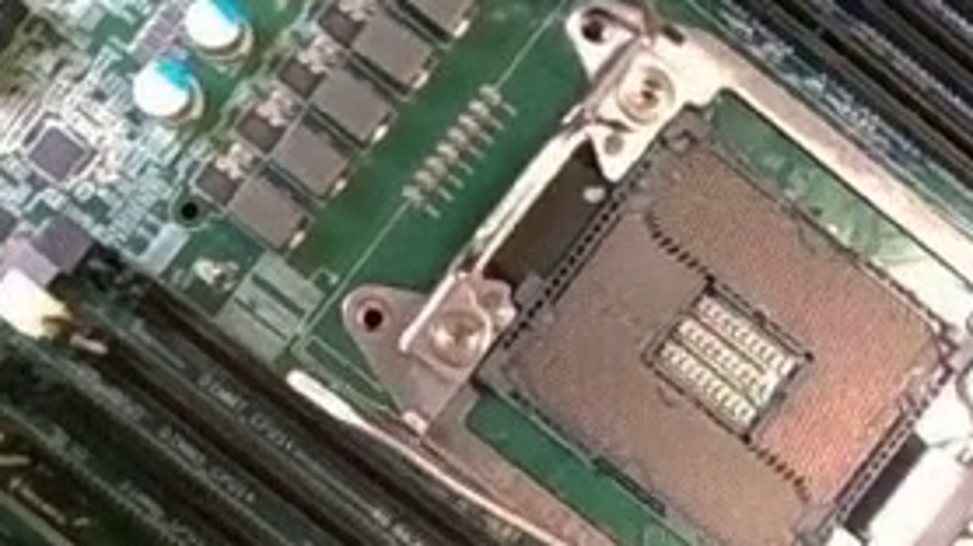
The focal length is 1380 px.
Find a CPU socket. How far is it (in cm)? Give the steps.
Pixel: (722, 344)
Opposite edges: (579, 241), (869, 473)
Apparent span = √((869 − 579)² + (473 − 241)²) = 371 px
Actual span ≈ 5.8 cm
Depth = focal length × actual span / apparent span = 1380 × 5.8 / 371 = 21.6 cm
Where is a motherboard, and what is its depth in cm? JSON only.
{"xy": [215, 64], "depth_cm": 21.3}
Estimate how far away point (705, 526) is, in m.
0.213
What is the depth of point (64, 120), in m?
0.213
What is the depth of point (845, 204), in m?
0.215
